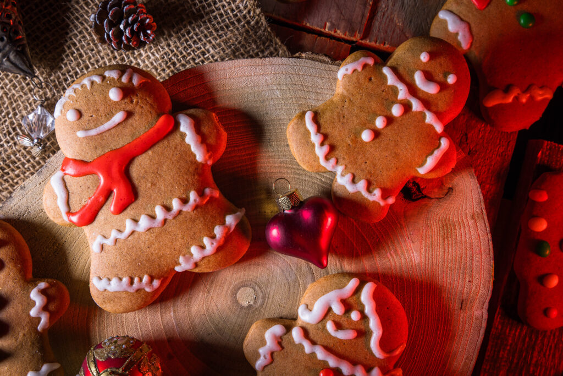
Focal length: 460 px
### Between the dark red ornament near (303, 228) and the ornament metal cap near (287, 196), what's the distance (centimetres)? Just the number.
1.4

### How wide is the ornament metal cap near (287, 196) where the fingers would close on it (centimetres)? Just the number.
1.0

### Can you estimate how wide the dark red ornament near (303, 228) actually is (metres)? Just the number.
0.029

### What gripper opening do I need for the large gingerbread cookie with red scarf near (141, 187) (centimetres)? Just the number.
7.4

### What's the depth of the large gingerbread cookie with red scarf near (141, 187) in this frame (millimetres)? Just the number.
180

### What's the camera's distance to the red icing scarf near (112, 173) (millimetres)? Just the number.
179

